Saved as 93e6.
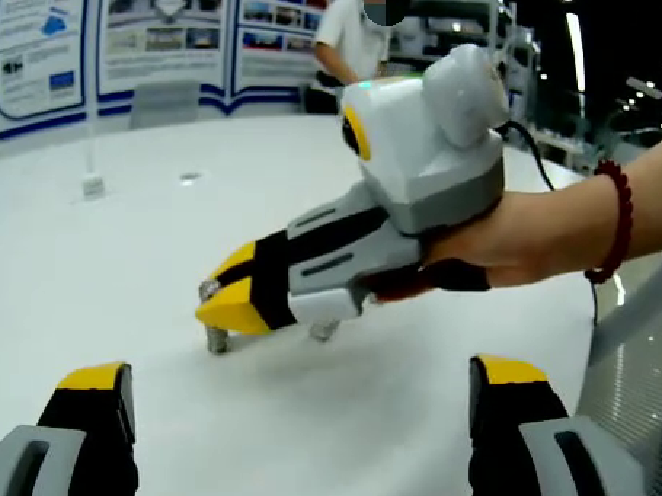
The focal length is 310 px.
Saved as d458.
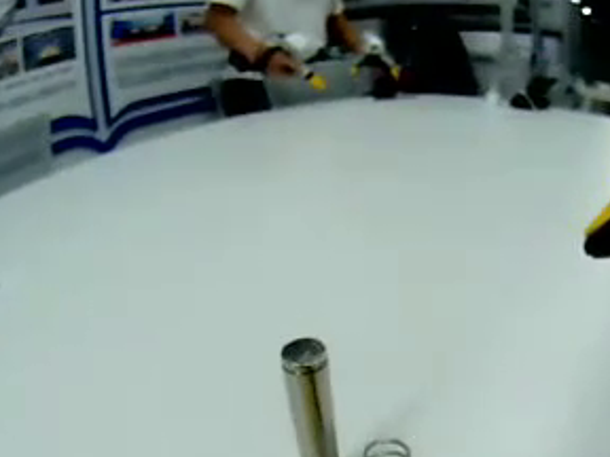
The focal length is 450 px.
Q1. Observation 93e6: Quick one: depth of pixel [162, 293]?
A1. From the lens, pixel [162, 293] is about 24.0 cm away.

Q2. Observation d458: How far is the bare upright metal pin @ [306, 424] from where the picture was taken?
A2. The photo places the bare upright metal pin @ [306, 424] at a depth of 10.8 cm.

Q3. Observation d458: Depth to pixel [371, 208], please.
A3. Looking through the camera, pixel [371, 208] is about 37.9 cm away.

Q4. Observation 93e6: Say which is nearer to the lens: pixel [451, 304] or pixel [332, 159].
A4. Of pixel [451, 304] and pixel [332, 159], the lower depth value goes to pixel [451, 304].

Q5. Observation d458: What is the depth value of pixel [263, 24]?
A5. In camera coordinates, pixel [263, 24] has a depth of 133.6 cm.

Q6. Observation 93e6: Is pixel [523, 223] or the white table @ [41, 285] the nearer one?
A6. From the camera's viewpoint, the closer of pixel [523, 223] and the white table @ [41, 285] is pixel [523, 223].

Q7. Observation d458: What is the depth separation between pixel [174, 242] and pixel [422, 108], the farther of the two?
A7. The depth of pixel [422, 108] exceeds that of pixel [174, 242] by 76.0 cm.

